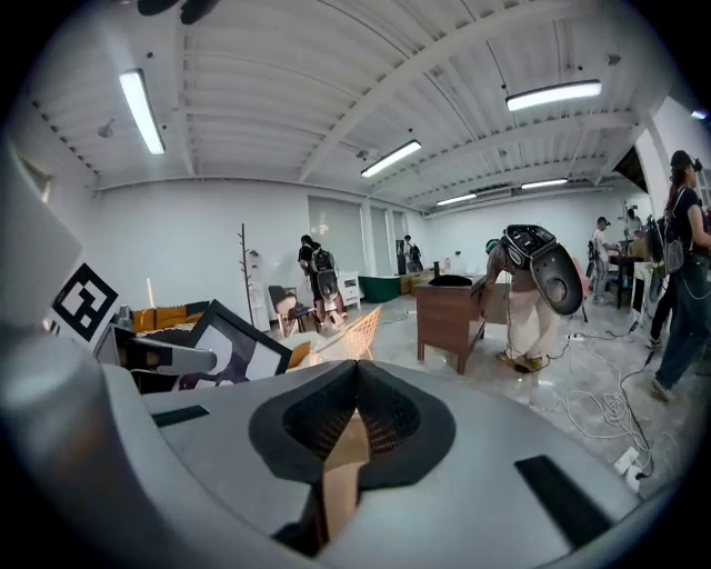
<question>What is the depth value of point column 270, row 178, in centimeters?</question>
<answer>about 264.6 cm</answer>
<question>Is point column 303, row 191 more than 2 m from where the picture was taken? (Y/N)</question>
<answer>Y</answer>
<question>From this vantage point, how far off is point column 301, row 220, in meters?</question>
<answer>about 3.253 m</answer>
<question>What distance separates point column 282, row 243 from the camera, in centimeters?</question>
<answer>about 301.2 cm</answer>
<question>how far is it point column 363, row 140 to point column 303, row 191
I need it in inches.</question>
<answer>about 65.8 in</answer>
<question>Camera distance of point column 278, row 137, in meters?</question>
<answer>about 1.853 m</answer>
